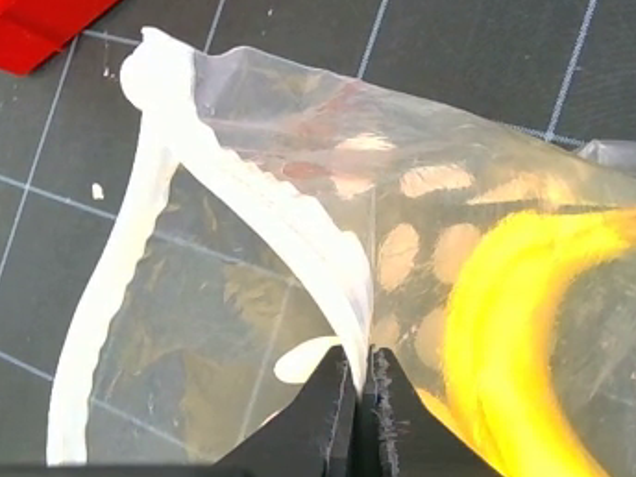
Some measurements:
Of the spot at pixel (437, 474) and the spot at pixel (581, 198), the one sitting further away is the spot at pixel (581, 198).
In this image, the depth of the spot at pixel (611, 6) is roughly 34.5 cm.
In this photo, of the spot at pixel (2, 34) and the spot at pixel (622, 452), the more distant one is the spot at pixel (2, 34).
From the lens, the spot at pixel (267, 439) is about 9.2 cm away.
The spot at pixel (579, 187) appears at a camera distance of 32.5 cm.
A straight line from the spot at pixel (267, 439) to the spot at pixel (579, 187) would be 26.9 cm long.
